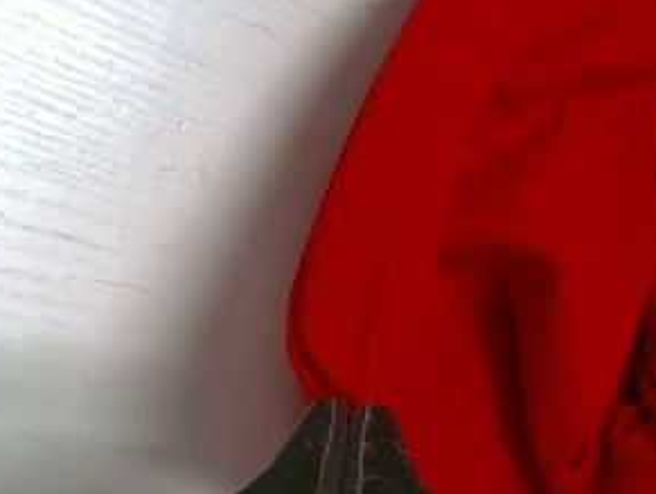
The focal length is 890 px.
camera depth of the spot at (605, 251) (mm)	255
camera depth of the spot at (506, 163) (mm)	241
camera depth of the spot at (375, 481) (mm)	103
camera depth of the spot at (10, 111) (mm)	170
camera depth of the spot at (377, 418) (mm)	132
